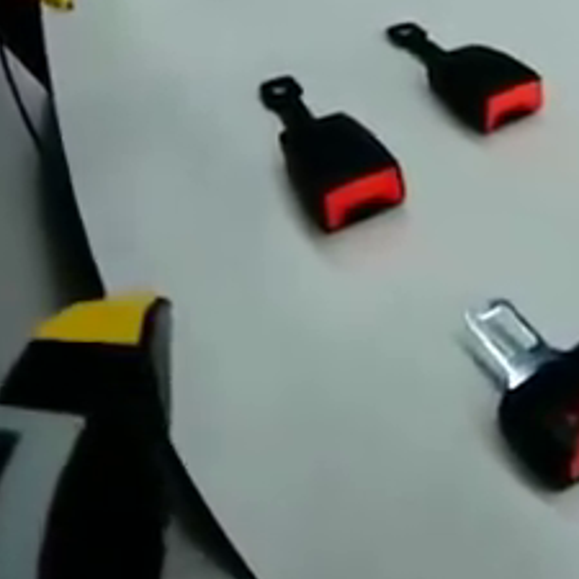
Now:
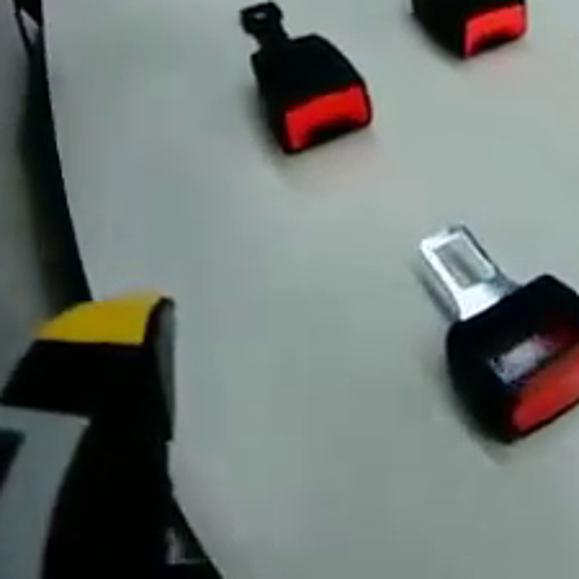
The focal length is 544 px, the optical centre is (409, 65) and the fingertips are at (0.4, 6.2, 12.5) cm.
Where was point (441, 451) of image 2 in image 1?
[490, 504]
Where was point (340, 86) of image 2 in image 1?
[375, 167]
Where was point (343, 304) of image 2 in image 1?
[395, 376]
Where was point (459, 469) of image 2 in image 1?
[515, 518]
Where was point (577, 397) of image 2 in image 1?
out of view
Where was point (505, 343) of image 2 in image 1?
[554, 404]
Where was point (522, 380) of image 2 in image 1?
[572, 436]
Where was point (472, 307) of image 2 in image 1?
[520, 374]
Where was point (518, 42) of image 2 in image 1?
[534, 116]
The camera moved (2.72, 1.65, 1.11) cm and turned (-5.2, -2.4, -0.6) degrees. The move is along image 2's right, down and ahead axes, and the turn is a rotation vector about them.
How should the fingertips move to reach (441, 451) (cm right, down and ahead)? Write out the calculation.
In image 1: (490, 504)
Lens distortion: too large to triangulate
Depth by eye ≈ 15.1 cm
Right of the camera ≈ 1.1 cm
Down from the camera ≈ 13.1 cm
From the fingertips = (right, down, depth) − fingertips = (1.1, 13.1, 15.1) − (0.4, 6.2, 12.5) = (0.7, 6.9, 2.6) cm
Between the fingers? no
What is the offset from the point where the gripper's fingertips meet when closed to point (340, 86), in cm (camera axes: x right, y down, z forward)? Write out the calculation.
In image 1: (375, 167)
Lens distortion: small
Corrected for the turn = (375, 167) rotated by (5.2, 2.4, 0.6) degrees = (397, 116)
Disparity in x = 397 − 340 = 57 px
Pixels from centre = 397 − 409 = -12 px
Depth = (focal length × move right − pixels from centre × move ahead) / disparity = (544 × 2.72 − (-12) × 1.11) / 57 = (1479.68 − (-13.32)) / 57 = 1493 / 57 = 26.2 cm
Right of the camera = (x − centre x) × depth / focal length = (340 − 409) × 26.2 / 544 = -3.3 cm
Down from the camera = (y − centre y) × depth / focal length = (86 − 65) × 26.2 / 544 = 1.0 cm
From the fingertips = (right, down, depth) − fingertips = (-3.3, 1.0, 26.2) − (0.4, 6.2, 12.5) = (-3.7, -5.2, 13.7) cm
Between the fingers? no
